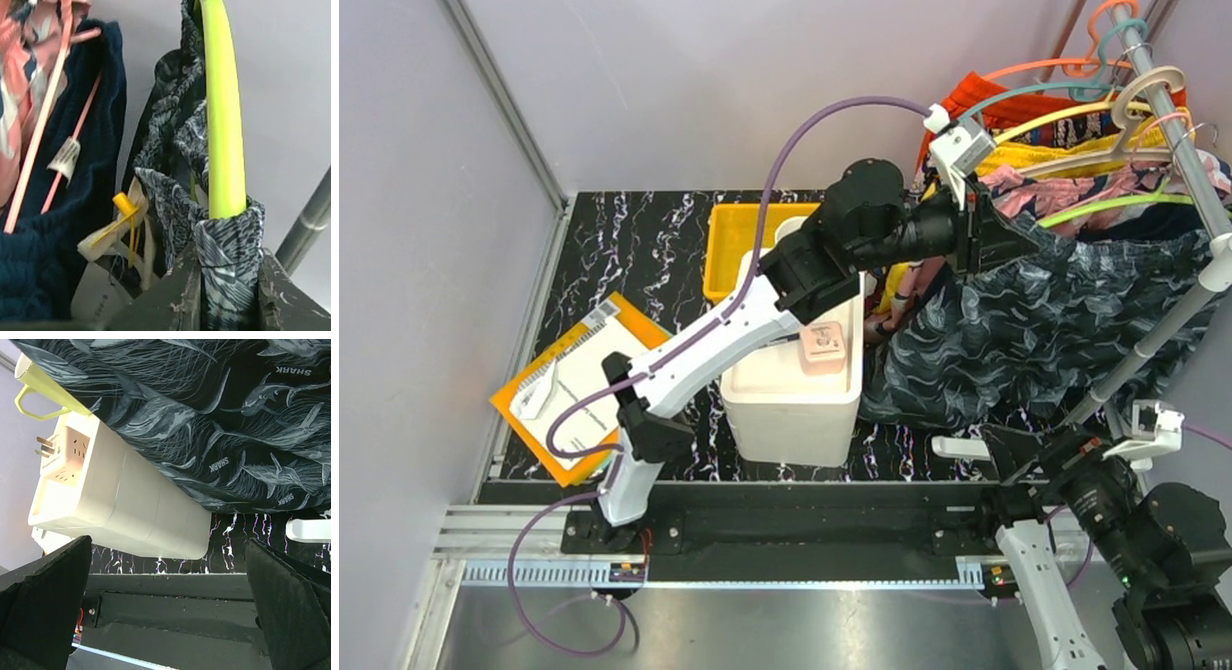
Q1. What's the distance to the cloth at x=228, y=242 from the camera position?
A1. 10.5cm.

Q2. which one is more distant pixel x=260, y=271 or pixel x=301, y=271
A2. Pixel x=301, y=271.

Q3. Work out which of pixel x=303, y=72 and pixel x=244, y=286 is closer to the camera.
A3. Pixel x=244, y=286.

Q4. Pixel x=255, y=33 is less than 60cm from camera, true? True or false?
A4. True.

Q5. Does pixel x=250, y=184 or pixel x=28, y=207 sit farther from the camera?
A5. Pixel x=250, y=184.

